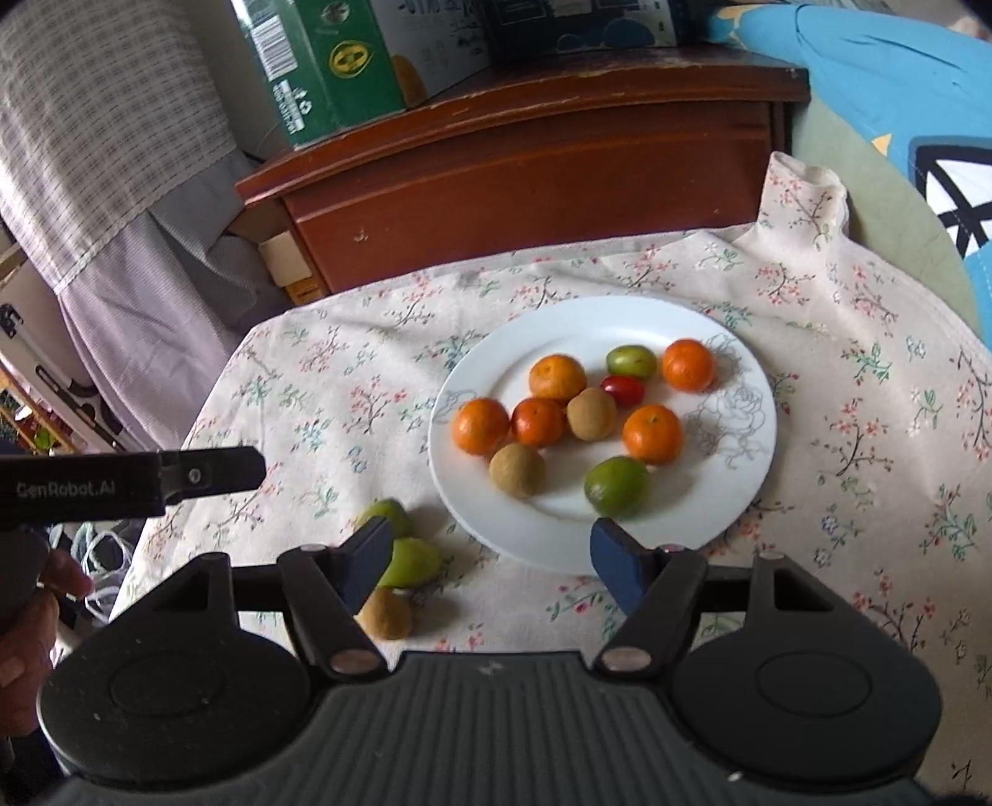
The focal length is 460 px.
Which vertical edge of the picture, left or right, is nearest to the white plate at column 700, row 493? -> right
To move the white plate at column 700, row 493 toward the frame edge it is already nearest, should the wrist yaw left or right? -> left
